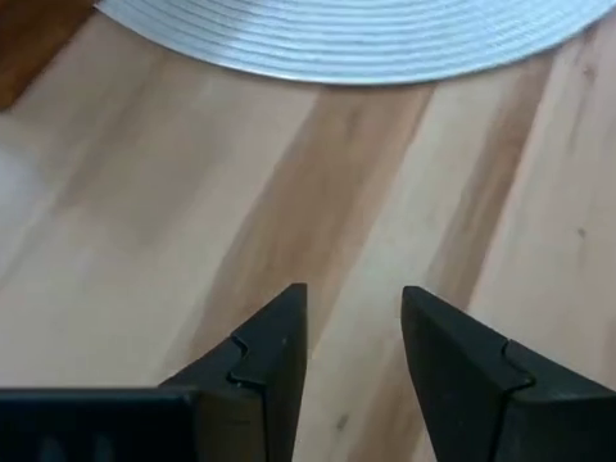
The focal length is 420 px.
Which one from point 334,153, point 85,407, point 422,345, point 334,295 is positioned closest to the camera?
point 85,407

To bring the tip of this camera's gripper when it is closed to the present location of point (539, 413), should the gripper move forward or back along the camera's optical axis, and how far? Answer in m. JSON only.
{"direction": "back", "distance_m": 0.058}

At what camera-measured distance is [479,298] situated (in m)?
0.148

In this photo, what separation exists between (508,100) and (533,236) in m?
0.063

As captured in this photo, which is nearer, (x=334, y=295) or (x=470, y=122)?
(x=334, y=295)

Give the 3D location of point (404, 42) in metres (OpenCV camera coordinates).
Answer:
(0.044, -0.085, 0.187)

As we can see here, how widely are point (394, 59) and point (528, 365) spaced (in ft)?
0.508

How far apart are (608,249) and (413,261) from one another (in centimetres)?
7.6

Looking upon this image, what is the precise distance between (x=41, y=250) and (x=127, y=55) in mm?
94

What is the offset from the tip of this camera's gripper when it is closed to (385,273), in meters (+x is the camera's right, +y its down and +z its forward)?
(0.014, -0.004, 0.043)

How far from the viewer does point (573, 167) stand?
0.543 ft

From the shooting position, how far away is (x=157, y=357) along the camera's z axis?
0.471 ft

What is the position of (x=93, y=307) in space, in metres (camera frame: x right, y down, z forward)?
(-0.077, 0.027, 0.150)

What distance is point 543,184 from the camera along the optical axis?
163 millimetres

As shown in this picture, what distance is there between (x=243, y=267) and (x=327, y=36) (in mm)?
113

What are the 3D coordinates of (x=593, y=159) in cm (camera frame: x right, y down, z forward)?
(11.9, -3.0, 16.7)

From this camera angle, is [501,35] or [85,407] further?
[501,35]

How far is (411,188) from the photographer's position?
0.164 meters

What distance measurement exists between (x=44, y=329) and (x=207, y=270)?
5.9 centimetres

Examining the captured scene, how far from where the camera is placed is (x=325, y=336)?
145mm

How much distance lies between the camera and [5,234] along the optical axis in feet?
0.527

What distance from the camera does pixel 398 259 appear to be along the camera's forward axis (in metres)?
0.154

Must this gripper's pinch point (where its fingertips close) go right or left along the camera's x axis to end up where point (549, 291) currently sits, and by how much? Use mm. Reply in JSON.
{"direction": "right", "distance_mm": 74}

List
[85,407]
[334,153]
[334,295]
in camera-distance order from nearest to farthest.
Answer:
[85,407], [334,295], [334,153]

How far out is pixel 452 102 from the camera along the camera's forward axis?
0.583 feet

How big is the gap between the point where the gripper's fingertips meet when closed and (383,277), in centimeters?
4.5
